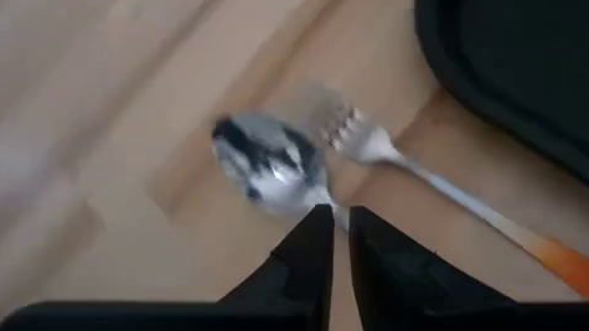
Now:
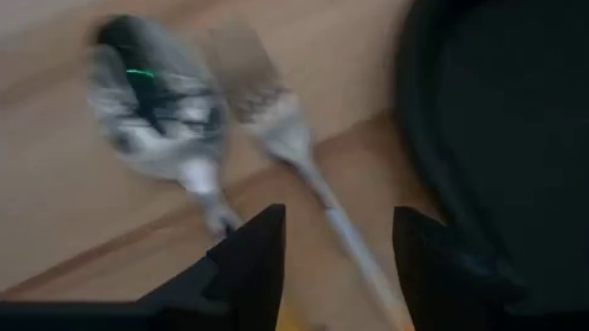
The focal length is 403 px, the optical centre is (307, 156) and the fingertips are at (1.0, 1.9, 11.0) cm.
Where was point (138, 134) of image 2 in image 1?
[262, 186]
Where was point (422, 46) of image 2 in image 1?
[440, 27]
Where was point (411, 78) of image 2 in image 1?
[442, 52]
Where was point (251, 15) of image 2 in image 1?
[311, 70]
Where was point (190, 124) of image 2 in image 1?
[292, 167]
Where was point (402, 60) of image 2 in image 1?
[427, 47]
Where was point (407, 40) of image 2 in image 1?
[423, 29]
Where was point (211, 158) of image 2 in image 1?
[319, 184]
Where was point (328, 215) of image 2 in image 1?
[433, 185]
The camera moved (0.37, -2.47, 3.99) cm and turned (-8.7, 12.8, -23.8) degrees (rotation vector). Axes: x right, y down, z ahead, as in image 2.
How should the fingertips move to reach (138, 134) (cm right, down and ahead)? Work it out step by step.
Match in image 1: (262, 186)
Lens distortion: small
Corrected for the turn = (262, 186) rotated by (8.7, -12.8, 23.8) degrees = (173, 85)
Parallax in y = 85 - 134 = -49 px
Pixels from centre = 85 - 156 = -71 px
Depth = (focal length * move down - pixels from centre * move ahead) / parallax = (403 * (-2.47) - (-71) * 3.99) / (-49) = (-995.41 - (-283.29)) / (-49) = -712.12 / (-49) = 14.5 cm
Right of the camera = (x - centre x) * depth / focal length = (138 - 307) * 14.5 / 403 = -6.1 cm
Down from the camera = (y - centre y) * depth / focal length = (134 - 156) * 14.5 / 403 = -0.8 cm
Offset = (right, down, depth) - fingertips = (-6.1, -0.8, 14.5) - (1.0, 1.9, 11.0) = (-7.1, -2.7, 3.5) cm
Between the fingers? no
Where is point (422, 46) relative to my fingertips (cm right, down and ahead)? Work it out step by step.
Match in image 1: (440, 27)
Lens distortion: small
Corrected for the turn = (440, 27) rotated by (8.7, -12.8, 23.8) degrees = (404, 15)
Parallax in y = 15 - 46 = -31 px
Pixels from centre = 15 - 156 = -141 px
Depth = (focal length * move down - pixels from centre * move ahead) / parallax = (403 * (-2.47) - (-141) * 3.99) / (-31) = (-995.41 - (-562.59)) / (-31) = -432.82 / (-31) = 14.0 cm
Right of the camera = (x - centre x) * depth / focal length = (422 - 307) * 14.0 / 403 = 4.0 cm
Down from the camera = (y - centre y) * depth / focal length = (46 - 156) * 14.0 / 403 = -3.8 cm
Offset = (right, down, depth) - fingertips = (4.0, -3.8, 14.0) - (1.0, 1.9, 11.0) = (3.0, -5.7, 3.0) cm
Between the fingers? no
